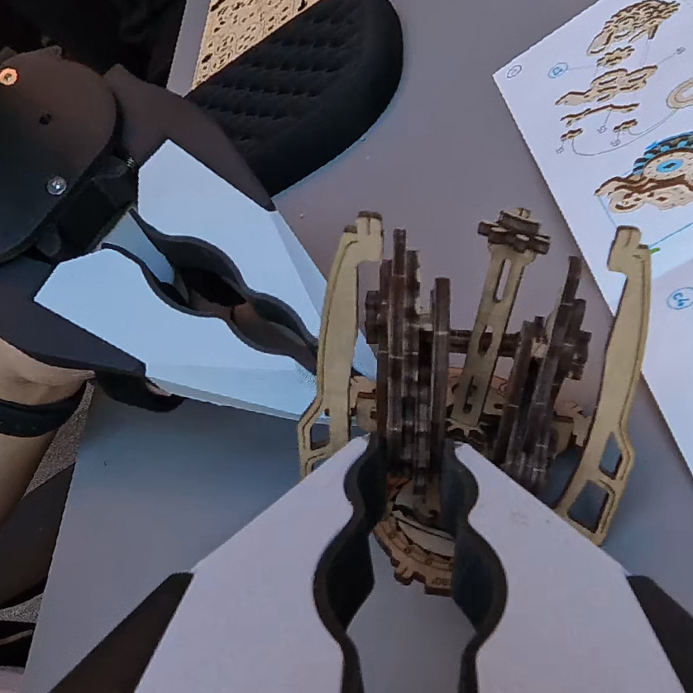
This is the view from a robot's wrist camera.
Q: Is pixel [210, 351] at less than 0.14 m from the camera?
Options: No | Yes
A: No
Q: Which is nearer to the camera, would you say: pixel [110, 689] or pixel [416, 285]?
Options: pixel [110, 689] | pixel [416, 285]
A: pixel [110, 689]
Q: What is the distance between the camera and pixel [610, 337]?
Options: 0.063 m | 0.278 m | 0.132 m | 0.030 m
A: 0.132 m
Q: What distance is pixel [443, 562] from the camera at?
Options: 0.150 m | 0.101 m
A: 0.150 m
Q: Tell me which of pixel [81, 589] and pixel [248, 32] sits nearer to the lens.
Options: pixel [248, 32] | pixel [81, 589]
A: pixel [81, 589]
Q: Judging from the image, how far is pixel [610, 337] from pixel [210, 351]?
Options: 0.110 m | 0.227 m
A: 0.110 m
